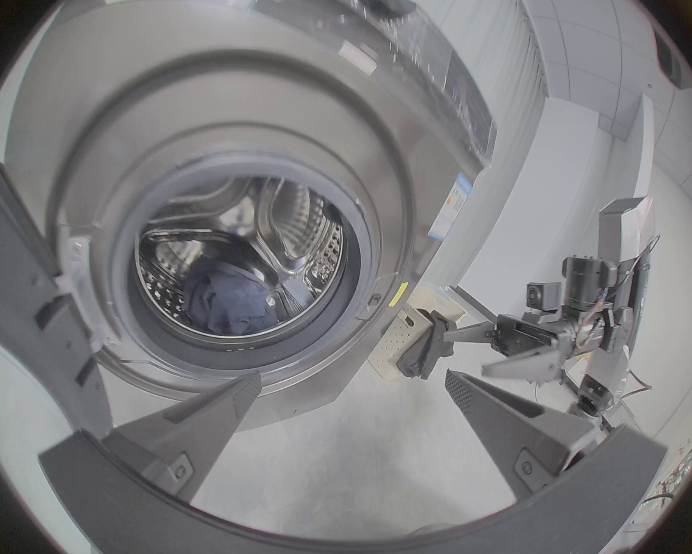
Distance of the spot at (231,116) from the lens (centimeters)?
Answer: 10.7 cm
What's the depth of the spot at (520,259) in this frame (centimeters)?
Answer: 167.9 cm
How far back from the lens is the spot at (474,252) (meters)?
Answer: 1.982 m
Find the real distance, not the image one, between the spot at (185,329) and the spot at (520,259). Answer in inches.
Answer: 101.5 in
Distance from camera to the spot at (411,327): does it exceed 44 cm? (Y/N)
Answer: Y
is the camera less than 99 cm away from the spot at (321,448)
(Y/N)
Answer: Y
